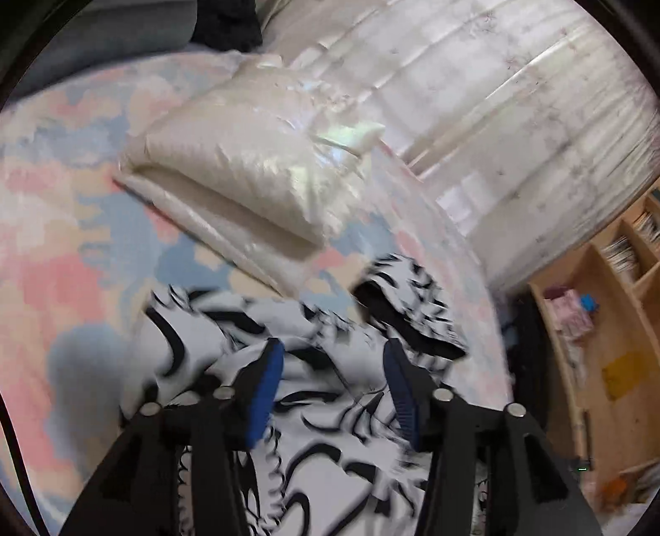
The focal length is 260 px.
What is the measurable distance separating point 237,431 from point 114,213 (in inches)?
10.78

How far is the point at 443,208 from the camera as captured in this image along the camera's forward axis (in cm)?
126.0

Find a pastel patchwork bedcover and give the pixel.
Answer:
(59, 247)

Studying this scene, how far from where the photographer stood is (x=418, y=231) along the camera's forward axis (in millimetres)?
787

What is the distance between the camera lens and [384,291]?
410 mm

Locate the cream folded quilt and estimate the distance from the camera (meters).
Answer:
(248, 185), 0.212 meters

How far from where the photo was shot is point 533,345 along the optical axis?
908 millimetres

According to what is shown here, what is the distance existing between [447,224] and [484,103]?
0.63 metres

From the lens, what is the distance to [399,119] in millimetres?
1010

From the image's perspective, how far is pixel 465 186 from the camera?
1134 mm

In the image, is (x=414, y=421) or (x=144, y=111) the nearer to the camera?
(x=414, y=421)

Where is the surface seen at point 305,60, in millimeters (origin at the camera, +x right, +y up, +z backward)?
(-111, 944, -885)

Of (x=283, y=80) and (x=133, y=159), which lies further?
(x=283, y=80)

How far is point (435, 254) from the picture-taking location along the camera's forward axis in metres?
0.79

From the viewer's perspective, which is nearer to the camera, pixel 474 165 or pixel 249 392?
pixel 249 392

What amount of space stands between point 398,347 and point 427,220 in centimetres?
91.8

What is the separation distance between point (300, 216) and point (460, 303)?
0.67 meters

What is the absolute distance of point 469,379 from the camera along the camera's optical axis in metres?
0.53

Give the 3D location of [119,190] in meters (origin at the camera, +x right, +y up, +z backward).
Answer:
(-0.244, 0.094, -0.216)
